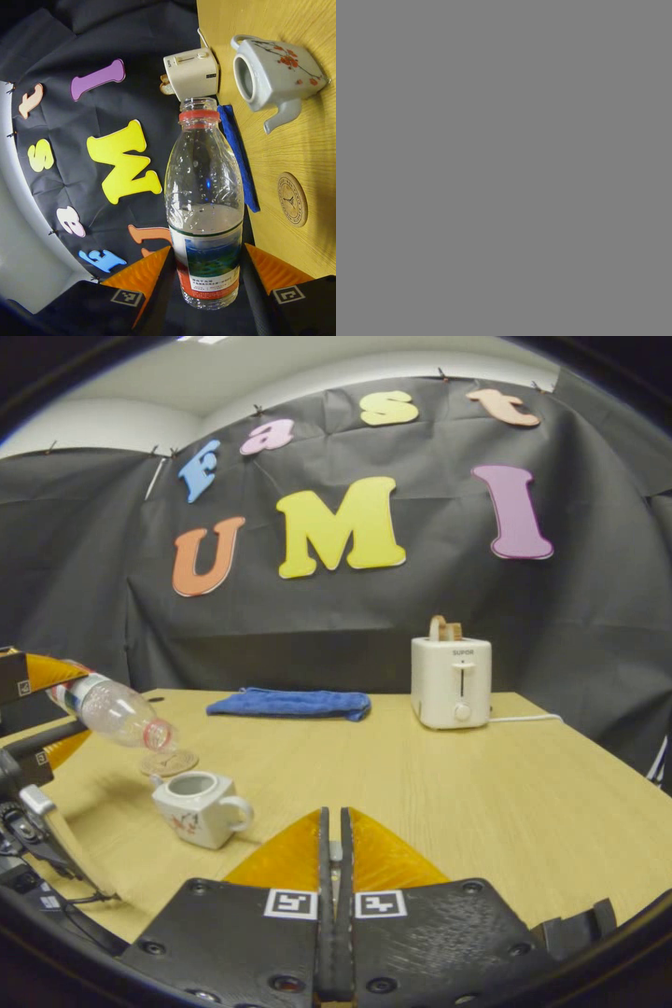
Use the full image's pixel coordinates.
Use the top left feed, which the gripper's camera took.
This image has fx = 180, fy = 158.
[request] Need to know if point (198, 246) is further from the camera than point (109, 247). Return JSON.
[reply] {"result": false}
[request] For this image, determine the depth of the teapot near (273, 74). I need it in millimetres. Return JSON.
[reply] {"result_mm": 92}
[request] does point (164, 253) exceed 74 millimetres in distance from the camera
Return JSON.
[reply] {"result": true}
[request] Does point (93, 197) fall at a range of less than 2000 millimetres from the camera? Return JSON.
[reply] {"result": true}
